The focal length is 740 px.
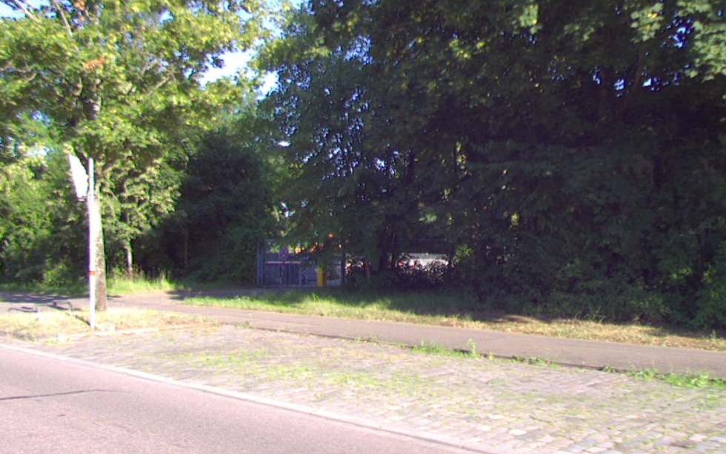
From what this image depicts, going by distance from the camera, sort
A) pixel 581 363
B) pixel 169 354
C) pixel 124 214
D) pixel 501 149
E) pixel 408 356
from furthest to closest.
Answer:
pixel 124 214, pixel 501 149, pixel 169 354, pixel 408 356, pixel 581 363

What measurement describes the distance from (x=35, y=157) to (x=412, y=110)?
2877 cm

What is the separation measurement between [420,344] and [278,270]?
22.2 metres

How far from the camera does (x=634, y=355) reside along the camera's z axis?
36.0 feet

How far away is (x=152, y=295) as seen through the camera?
28.9 metres

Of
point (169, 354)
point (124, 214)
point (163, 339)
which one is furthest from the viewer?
point (124, 214)

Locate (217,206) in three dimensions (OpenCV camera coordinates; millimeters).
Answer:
(-6207, -857, 32590)

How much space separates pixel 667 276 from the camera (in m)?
15.6

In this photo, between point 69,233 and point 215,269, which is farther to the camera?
point 215,269

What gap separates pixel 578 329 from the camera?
46.0ft

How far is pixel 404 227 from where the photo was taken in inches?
772

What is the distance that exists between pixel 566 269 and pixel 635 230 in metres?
1.62

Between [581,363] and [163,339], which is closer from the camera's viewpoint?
[581,363]

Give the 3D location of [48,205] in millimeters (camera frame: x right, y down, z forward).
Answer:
(-14518, -954, 35863)

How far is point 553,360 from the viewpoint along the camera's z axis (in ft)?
35.2

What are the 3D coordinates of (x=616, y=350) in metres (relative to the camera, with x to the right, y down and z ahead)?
(4.14, 1.96, 11.69)

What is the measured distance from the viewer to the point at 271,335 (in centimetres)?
1521

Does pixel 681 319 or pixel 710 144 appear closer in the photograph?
pixel 681 319

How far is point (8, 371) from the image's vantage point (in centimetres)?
1090

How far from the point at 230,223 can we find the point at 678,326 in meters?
26.6

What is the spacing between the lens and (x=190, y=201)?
112 ft

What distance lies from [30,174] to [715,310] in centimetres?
3674

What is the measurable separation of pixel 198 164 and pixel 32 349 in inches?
783
